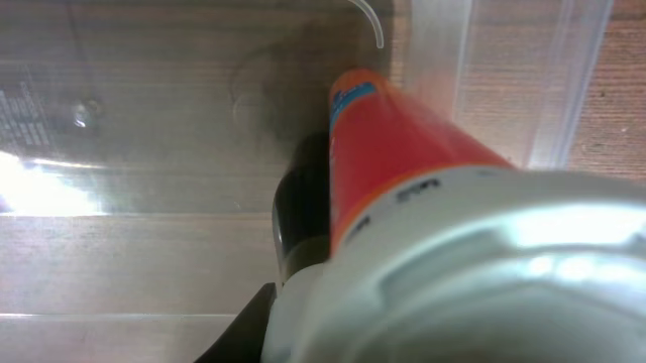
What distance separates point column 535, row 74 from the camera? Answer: 14.6 centimeters
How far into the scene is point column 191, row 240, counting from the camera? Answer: 18.5 centimeters
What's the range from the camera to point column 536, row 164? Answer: 16.3 centimeters
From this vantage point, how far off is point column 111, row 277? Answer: 19.7 centimeters
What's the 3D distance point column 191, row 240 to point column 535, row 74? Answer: 19.3 centimeters
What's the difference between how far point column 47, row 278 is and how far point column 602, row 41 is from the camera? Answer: 5.8 centimeters
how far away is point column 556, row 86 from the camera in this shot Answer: 14.8 centimeters
